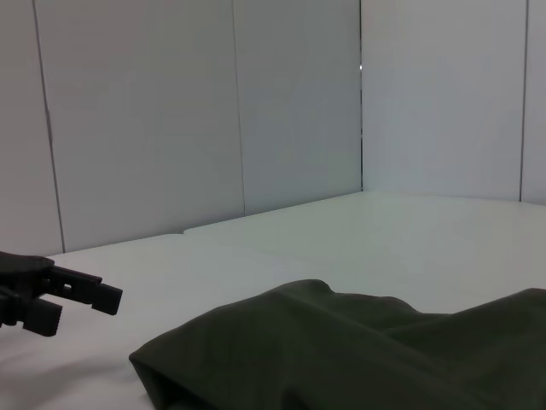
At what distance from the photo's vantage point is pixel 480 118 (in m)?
1.128

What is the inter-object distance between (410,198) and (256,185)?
374mm

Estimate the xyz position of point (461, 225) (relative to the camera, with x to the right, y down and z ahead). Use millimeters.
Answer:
(320, 35, 906)

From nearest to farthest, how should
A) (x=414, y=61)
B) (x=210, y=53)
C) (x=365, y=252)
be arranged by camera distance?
(x=365, y=252) → (x=210, y=53) → (x=414, y=61)

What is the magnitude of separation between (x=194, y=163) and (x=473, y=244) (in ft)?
1.762

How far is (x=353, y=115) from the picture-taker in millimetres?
1332

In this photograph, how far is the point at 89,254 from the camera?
847 millimetres

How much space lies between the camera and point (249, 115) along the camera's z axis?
1.102m

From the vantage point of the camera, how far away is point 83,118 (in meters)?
0.861

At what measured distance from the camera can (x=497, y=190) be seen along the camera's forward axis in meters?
1.129

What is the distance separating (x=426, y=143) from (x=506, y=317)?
916 mm

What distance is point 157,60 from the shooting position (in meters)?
0.942

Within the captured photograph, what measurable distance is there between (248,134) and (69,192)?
1.307ft

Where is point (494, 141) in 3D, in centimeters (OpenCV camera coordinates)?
(46.3, -13.8, 111.6)

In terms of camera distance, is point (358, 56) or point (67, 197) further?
point (358, 56)

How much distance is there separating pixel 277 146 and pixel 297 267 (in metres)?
0.516

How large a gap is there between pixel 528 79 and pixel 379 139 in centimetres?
38.0

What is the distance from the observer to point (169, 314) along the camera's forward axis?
1.803 ft

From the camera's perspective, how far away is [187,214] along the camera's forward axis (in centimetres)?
102.3

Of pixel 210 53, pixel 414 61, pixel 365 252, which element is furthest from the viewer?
pixel 414 61

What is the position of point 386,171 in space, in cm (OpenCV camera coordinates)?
(27.9, -8.9, 132.5)

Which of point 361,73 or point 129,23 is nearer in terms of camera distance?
point 129,23

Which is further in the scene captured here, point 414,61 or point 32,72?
point 414,61
